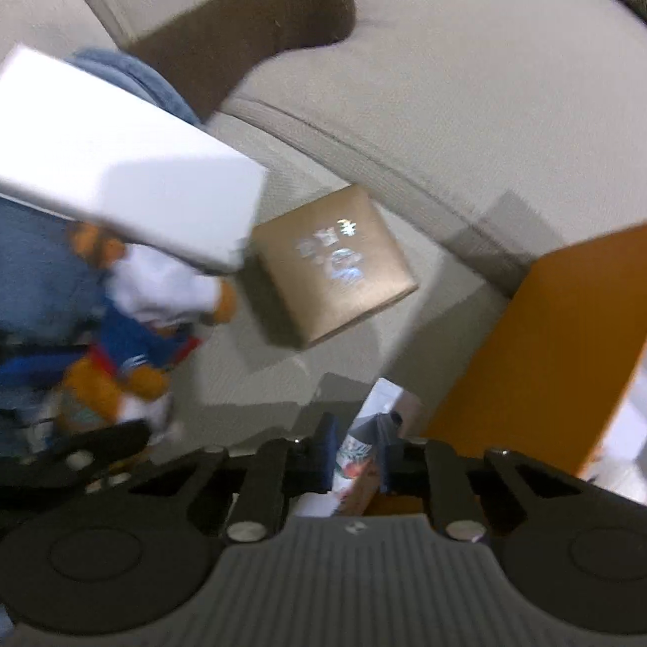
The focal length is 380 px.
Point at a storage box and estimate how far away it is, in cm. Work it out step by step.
Pixel: (332, 257)
Edge pixels: (277, 288), (389, 232)
Size in pixels = √((389 − 277)² + (288 − 232)²) = 125 px
True size ≈ 6.0 cm
Depth = focal length × true size / size in pixels = 380 × 6.0 / 125 = 18.2 cm
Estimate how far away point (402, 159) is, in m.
0.214
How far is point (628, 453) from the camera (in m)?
0.225
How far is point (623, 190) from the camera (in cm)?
23.1
